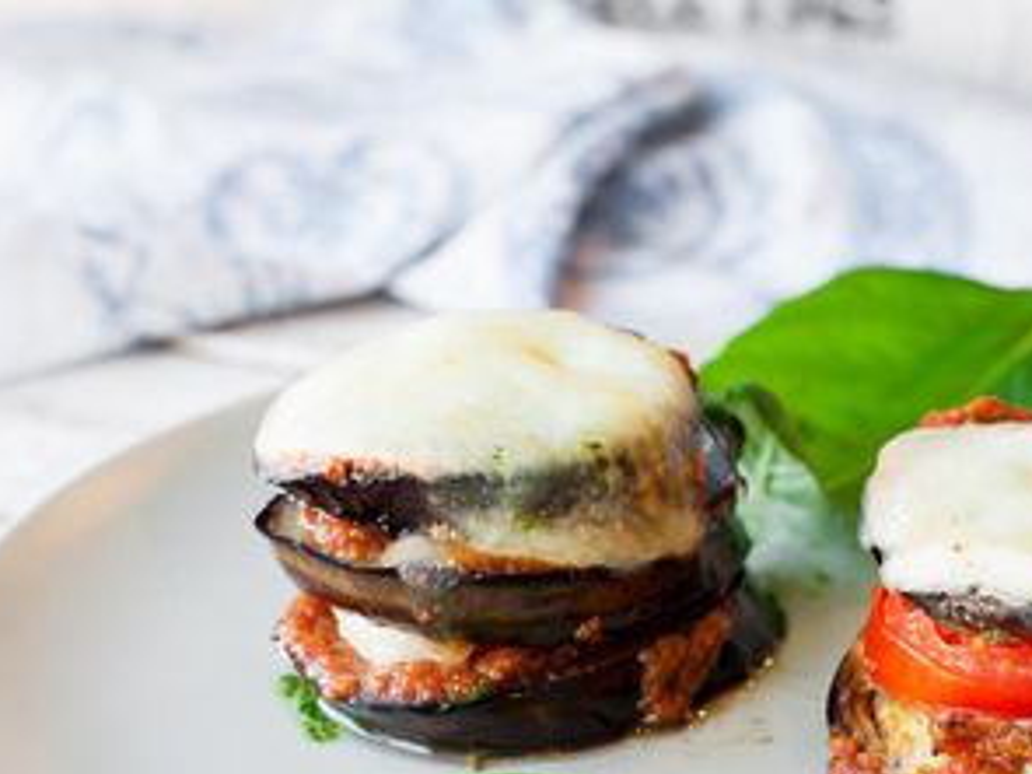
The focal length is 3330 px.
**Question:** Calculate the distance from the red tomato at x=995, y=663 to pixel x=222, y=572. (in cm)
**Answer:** 16.1

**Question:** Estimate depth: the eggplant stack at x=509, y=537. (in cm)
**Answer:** 51.8

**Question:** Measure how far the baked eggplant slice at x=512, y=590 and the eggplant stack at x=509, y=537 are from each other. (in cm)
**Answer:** 1.0

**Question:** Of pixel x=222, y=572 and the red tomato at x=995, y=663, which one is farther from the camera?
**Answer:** pixel x=222, y=572

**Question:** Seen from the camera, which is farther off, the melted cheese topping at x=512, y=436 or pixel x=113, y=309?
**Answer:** pixel x=113, y=309

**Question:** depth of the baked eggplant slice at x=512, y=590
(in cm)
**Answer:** 52.5

